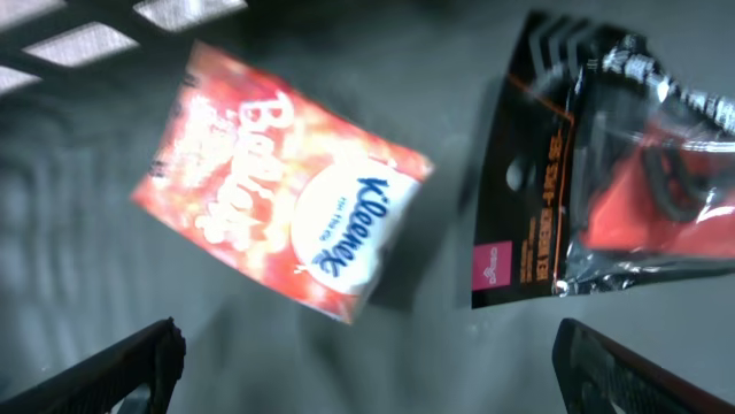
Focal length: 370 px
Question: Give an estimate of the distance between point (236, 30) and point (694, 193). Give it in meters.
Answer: Roughly 0.144 m.

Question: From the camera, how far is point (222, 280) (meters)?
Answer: Roughly 0.137 m.

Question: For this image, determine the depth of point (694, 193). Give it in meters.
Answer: Roughly 0.105 m.

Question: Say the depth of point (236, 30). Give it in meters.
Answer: Roughly 0.114 m.

